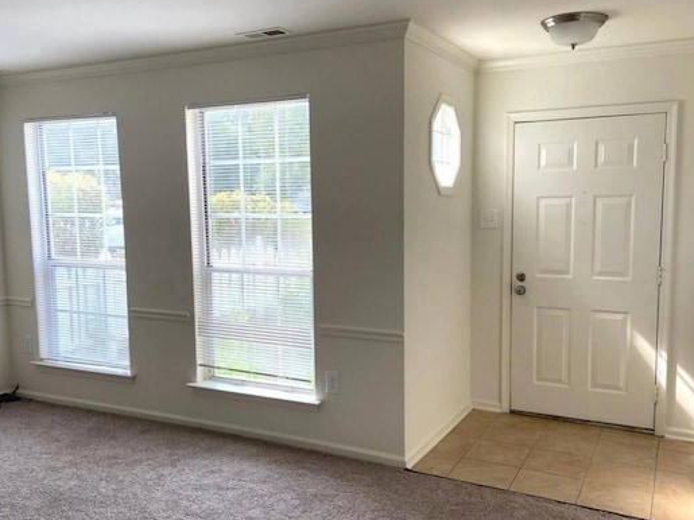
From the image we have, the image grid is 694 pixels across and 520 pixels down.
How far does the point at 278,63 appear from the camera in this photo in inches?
140

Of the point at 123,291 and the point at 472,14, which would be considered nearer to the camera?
the point at 472,14

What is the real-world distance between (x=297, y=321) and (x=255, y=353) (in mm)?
382

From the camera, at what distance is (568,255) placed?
13.1 ft

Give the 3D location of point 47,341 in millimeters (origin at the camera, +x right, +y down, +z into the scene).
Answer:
(-2190, 597, 4672)

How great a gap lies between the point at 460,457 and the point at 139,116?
2.83 meters

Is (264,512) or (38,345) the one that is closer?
(264,512)

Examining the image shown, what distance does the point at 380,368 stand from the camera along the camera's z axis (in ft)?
11.3

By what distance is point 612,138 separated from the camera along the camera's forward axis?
12.5 ft

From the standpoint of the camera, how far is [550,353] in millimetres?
4123

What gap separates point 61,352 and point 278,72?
2645 millimetres

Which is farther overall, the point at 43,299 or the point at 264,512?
the point at 43,299

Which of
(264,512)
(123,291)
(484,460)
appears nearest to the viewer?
(264,512)

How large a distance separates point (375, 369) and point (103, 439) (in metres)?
1.76

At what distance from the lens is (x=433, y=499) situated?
3.05 m

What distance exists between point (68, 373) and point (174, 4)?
112 inches

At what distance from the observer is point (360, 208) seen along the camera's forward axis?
3399 millimetres

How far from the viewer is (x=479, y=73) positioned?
413 cm

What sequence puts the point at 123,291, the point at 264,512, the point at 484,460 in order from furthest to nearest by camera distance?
1. the point at 123,291
2. the point at 484,460
3. the point at 264,512

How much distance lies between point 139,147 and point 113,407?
5.81 ft

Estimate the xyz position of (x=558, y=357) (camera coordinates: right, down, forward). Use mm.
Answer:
(1370, 632, 4099)

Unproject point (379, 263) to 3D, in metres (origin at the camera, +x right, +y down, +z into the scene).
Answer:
(0.17, 0.02, 3.38)

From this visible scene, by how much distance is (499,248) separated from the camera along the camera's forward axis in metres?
4.19
